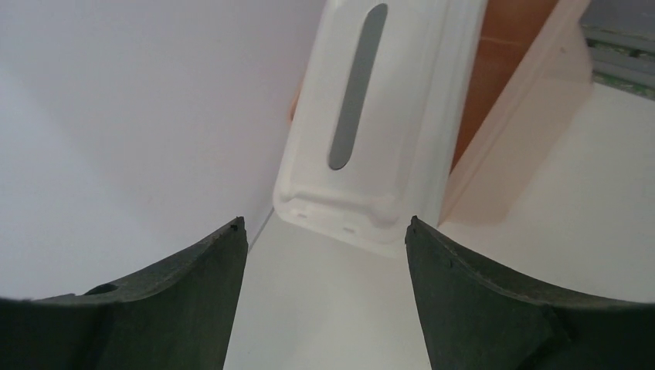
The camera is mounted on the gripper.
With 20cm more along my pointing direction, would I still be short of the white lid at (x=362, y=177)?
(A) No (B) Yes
A
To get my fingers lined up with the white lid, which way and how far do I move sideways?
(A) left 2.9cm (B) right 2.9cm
B
